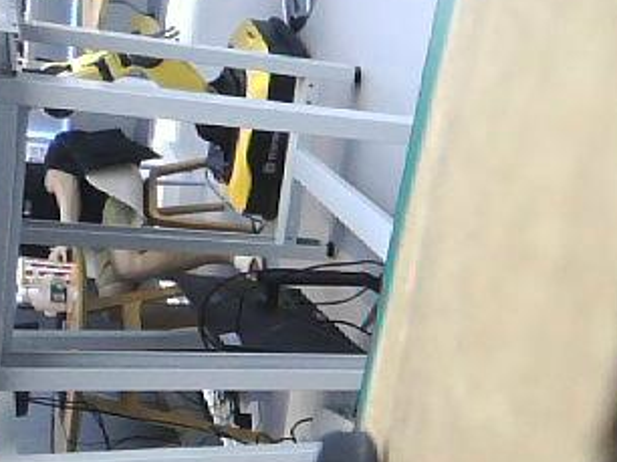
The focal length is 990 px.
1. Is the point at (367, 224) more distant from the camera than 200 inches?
No
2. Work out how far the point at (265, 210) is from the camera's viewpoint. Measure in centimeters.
311.5 centimeters
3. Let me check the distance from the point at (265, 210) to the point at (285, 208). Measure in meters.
0.271 meters
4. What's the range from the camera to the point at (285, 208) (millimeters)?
2853 millimeters
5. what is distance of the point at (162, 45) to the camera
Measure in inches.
101.6 inches
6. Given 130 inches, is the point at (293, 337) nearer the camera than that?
Yes
